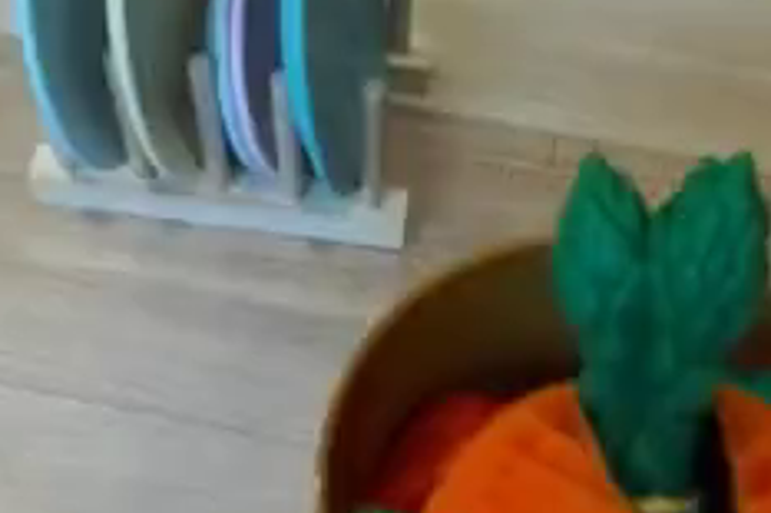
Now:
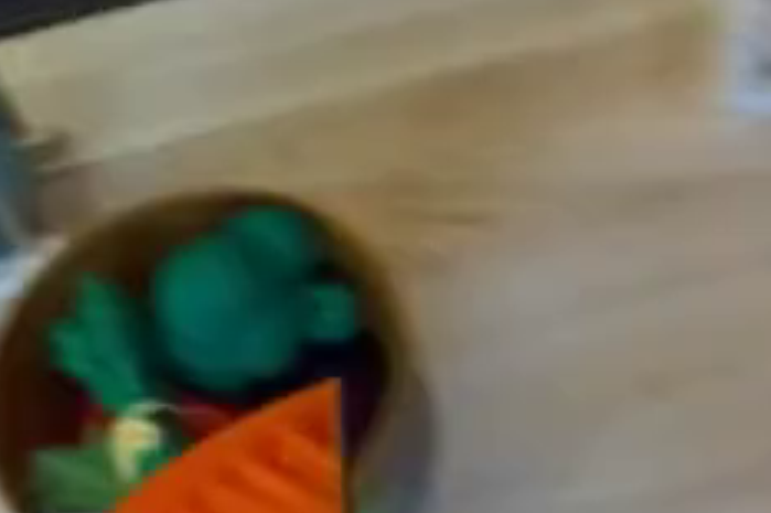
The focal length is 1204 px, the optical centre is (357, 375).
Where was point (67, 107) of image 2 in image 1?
[449, 37]
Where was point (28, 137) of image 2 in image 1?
[402, 55]
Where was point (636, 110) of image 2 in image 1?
out of view
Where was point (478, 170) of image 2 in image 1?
out of view
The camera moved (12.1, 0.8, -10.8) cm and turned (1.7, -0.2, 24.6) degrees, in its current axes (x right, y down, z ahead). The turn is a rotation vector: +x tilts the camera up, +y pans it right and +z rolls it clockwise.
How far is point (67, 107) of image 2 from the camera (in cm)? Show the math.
Match in image 1: (449, 37)
Lens distortion: small
Without the rotation = (449, 37) rotated by (-1.7, 0.2, -24.6) degrees = (312, 66)
Parallax in x = 312 - 67 = 245 px
Pixels from centre = 312 - 357 = -45 px
Depth = (focal length * move right - pixels from centre * move ahead) / parallax = (1204 * 12.1 - (-45) * (-10.8)) / 245 = (14568.4 - 486) / 245 = 14082.4 / 245 = 57.5 cm
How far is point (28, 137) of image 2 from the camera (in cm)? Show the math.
Match in image 1: (402, 55)
Lens distortion: small
Without the rotation = (402, 55) rotated by (-1.7, 0.2, -24.6) degrees = (277, 101)
Parallax in x = 277 - 28 = 249 px
Pixels from centre = 277 - 357 = -80 px
Depth = (focal length * move right - pixels from centre * move ahead) / parallax = (1204 * 12.1 - (-80) * (-10.8)) / 249 = (14568.4 - 864) / 249 = 13704.4 / 249 = 55.0 cm
